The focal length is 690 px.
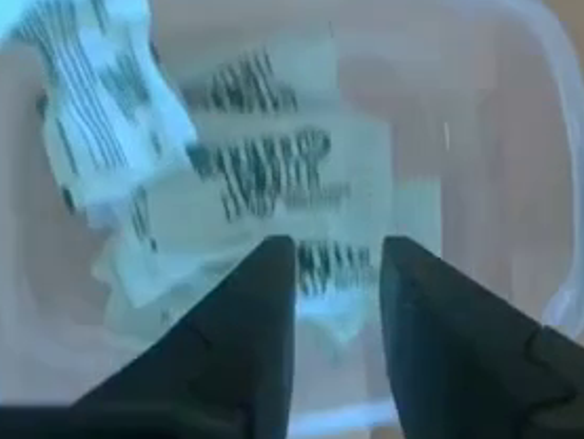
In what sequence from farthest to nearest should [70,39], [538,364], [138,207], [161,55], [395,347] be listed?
[161,55] > [138,207] > [70,39] > [395,347] > [538,364]

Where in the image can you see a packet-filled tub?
[557,102]

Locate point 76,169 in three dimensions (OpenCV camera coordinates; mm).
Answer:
(-48, -11, 151)

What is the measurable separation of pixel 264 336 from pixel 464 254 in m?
0.144

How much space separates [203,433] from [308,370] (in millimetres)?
157

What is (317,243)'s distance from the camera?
0.165 metres

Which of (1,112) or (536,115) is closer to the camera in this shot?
(1,112)

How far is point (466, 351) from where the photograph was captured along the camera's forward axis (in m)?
0.074

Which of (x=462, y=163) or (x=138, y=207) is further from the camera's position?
(x=462, y=163)

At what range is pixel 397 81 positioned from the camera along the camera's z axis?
0.648ft

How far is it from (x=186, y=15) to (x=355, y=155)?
0.195 feet

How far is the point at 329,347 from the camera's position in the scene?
0.620 ft

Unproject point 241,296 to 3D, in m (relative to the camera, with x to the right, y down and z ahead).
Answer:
(-0.006, 0.009, 0.080)

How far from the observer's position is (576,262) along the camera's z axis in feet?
0.707

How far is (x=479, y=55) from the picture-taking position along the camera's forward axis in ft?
0.671

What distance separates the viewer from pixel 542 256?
0.212m

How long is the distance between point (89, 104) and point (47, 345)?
0.067 metres

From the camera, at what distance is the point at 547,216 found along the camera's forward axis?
8.35 inches
